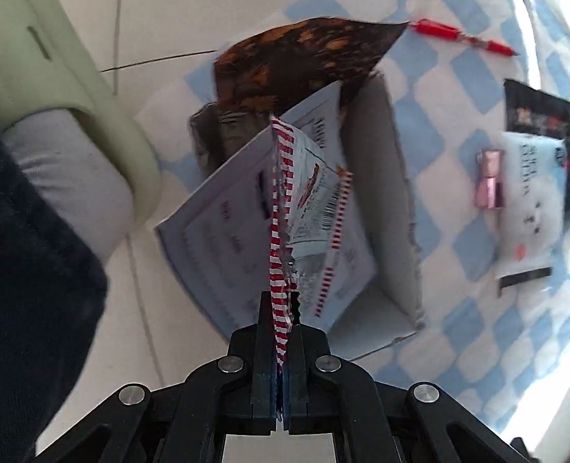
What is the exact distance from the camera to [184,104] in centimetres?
15.8

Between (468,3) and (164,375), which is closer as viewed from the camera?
(468,3)

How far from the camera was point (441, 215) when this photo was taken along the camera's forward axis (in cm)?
16.3

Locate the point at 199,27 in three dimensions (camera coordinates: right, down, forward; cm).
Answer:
(-4.8, -11.5, 14.9)

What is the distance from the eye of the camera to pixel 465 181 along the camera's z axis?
159 millimetres

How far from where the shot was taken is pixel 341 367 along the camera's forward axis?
7.6 centimetres

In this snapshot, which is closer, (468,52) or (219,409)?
(219,409)

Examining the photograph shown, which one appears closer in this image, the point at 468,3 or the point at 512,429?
the point at 468,3

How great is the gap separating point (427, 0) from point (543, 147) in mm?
118

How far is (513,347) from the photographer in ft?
0.586

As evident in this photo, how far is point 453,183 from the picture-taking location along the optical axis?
0.160 m

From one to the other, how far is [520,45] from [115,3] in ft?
0.875

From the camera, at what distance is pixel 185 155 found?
0.164 meters

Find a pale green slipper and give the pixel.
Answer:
(34, 65)

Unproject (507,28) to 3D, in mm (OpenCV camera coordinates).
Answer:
(146, -129, 137)

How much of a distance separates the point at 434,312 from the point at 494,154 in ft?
0.332

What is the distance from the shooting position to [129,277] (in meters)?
0.181

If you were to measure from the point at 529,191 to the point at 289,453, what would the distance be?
251 millimetres

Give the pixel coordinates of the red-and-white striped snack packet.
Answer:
(304, 226)
